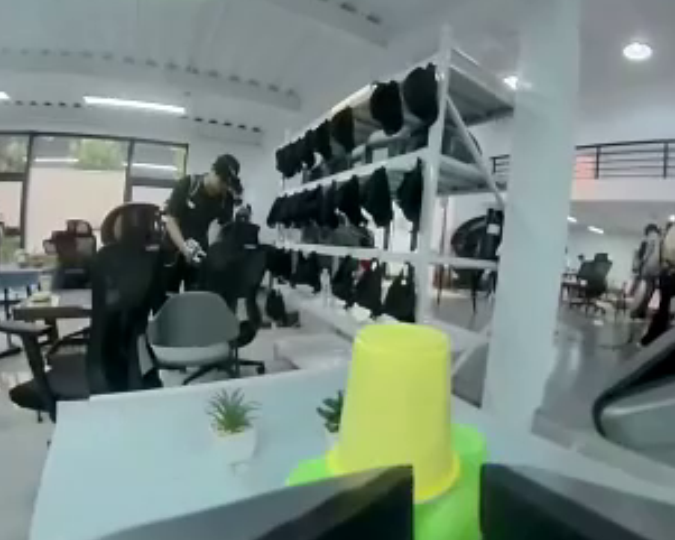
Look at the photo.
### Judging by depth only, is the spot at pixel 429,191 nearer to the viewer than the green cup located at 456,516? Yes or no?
no

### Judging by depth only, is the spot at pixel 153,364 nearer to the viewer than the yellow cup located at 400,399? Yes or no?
no

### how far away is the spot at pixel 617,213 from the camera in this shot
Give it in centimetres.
494.6 cm

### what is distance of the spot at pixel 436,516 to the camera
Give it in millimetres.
174 mm

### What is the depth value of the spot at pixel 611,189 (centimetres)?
510.8 cm

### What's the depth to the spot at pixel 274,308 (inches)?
113.3 in

